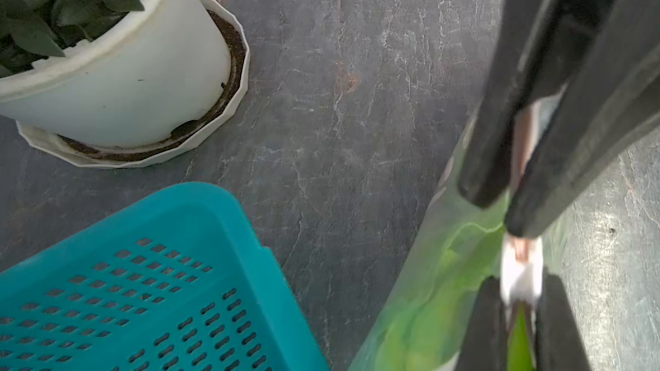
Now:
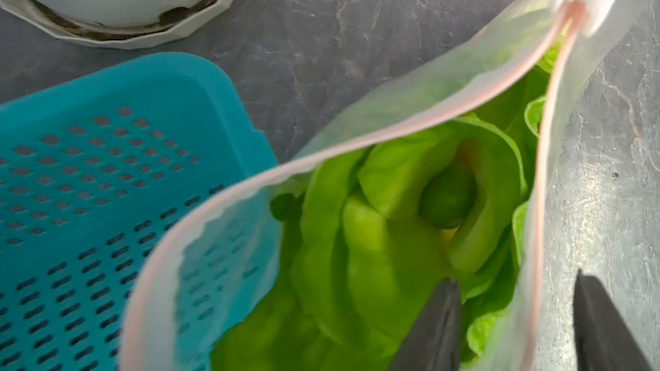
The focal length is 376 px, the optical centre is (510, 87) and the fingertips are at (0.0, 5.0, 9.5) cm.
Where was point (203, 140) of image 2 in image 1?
[214, 254]
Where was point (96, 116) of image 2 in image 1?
[118, 250]
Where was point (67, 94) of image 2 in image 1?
[91, 238]
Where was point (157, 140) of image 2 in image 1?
[173, 259]
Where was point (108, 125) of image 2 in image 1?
[129, 255]
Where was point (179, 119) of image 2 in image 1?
[192, 239]
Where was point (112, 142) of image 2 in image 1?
[132, 269]
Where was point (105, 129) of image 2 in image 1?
[126, 260]
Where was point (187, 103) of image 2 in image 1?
[199, 227]
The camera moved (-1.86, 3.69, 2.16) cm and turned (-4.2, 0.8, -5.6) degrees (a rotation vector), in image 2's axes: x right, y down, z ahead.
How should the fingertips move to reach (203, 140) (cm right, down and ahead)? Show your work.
Match in image 1: (214, 254)
Lens distortion: small, but non-square pixels can throw off triangulation
Depth ≈ 25.8 cm
Right of the camera ≈ -21.1 cm
Down from the camera ≈ 3.4 cm
From the fingertips = (right, down, depth) - fingertips = (-21.1, 3.4, 25.8) - (0.0, 5.0, 9.5) = (-21.1, -1.6, 16.3) cm
Between the fingers? no
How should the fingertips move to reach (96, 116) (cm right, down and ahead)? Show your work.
Match in image 1: (118, 250)
Lens distortion: small, but non-square pixels can throw off triangulation
Depth ≈ 20.6 cm
Right of the camera = (x - centre x) · depth / focal length = (96 - 510) · 20.6 / 376 = -22.7 cm
Down from the camera = (y - centre y) · depth / focal length = (116 - 87) · 20.6 / 376 = 1.6 cm
From the fingertips = (right, down, depth) - fingertips = (-22.7, 1.6, 20.6) - (0.0, 5.0, 9.5) = (-22.7, -3.4, 11.1) cm
Between the fingers? no
